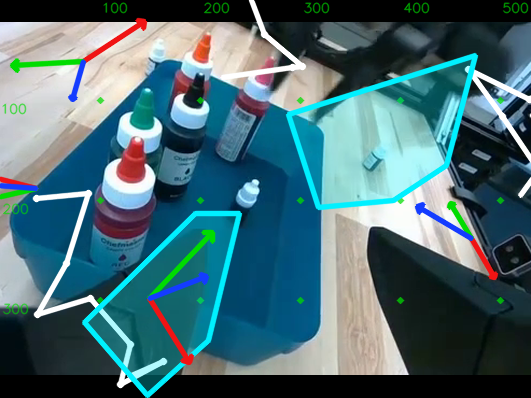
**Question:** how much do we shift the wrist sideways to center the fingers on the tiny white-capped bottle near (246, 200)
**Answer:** Left 2.2 centimeters.

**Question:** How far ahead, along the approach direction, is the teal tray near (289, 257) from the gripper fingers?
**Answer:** 16.8 centimeters.

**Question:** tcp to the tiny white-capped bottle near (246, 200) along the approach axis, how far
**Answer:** 18.9 centimeters.

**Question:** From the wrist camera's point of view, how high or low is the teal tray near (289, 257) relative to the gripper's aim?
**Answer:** Down 10.8 centimeters.

